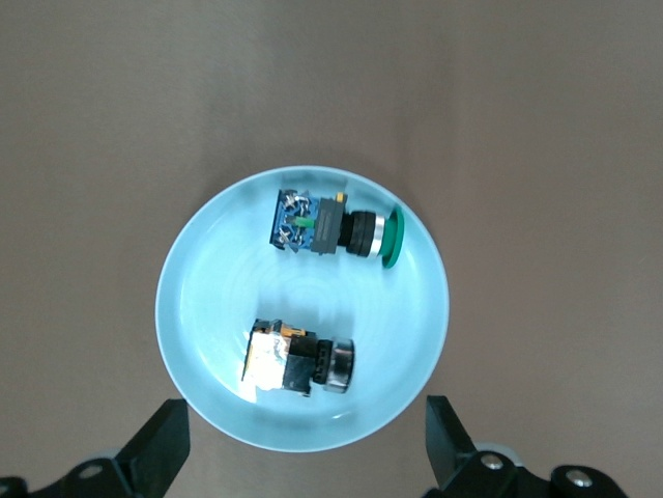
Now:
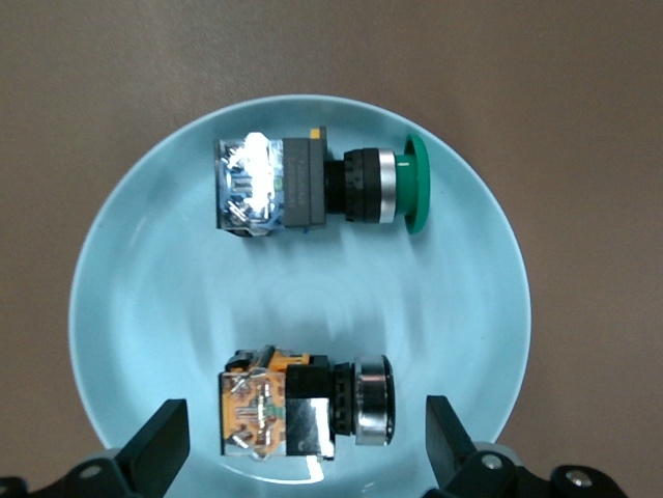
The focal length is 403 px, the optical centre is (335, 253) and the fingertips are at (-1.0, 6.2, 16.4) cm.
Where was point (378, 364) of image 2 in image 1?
[347, 344]
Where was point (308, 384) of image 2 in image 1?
[304, 347]
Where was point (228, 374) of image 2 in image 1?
[255, 332]
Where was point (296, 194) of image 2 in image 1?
[322, 232]
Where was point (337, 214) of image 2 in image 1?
[341, 246]
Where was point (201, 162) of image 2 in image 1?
[261, 194]
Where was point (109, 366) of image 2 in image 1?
[173, 314]
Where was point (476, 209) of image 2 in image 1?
[426, 259]
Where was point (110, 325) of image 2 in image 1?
[179, 286]
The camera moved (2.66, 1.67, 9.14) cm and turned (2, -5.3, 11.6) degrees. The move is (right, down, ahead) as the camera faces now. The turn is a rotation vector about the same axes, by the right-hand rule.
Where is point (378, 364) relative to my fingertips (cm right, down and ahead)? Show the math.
Same point in image 1: (347, 344)
Lens distortion: small
Without the rotation = (347, 344) rotated by (-2, 5.3, -11.6) degrees = (404, 352)
Parallax in x = 404 - 378 = 26 px
Pixels from centre = 404 - 335 = 69 px
Depth = (focal length · move right - pixels from centre · move ahead) / parallax = (403 · 2.66 - 69 · 9.14) / 26 = (1071.98 - 630.66) / 26 = 441.32 / 26 = 17.0 cm
Right of the camera = (x - centre x) · depth / focal length = (378 - 335) · 17.0 / 403 = 1.8 cm
Down from the camera = (y - centre y) · depth / focal length = (364 - 253) · 17.0 / 403 = 4.7 cm
Offset = (right, down, depth) - fingertips = (1.8, 4.7, 17.0) - (-1.0, 6.2, 16.4) = (2.8, -1.5, 0.6) cm
If I closed now, would that point be between the fingertips? maybe
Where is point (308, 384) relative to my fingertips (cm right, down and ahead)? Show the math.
Same point in image 1: (304, 347)
Lens distortion: small
Without the rotation = (304, 347) rotated by (-2, 5.3, -11.6) degrees = (362, 362)
Parallax in x = 362 - 308 = 54 px
Pixels from centre = 362 - 335 = 27 px
Depth = (focal length · move right - pixels from centre · move ahead) / parallax = (403 · 2.66 - 27 · 9.14) / 54 = (1071.98 - 246.78) / 54 = 825.2 / 54 = 15.3 cm
Right of the camera = (x - centre x) · depth / focal length = (308 - 335) · 15.3 / 403 = -1.0 cm
Down from the camera = (y - centre y) · depth / focal length = (384 - 253) · 15.3 / 403 = 5.0 cm
Offset = (right, down, depth) - fingertips = (-1.0, 5.0, 15.3) - (-1.0, 6.2, 16.4) = (0.0, -1.2, -1.1) cm
If I closed now, would that point be between the fingertips? maybe
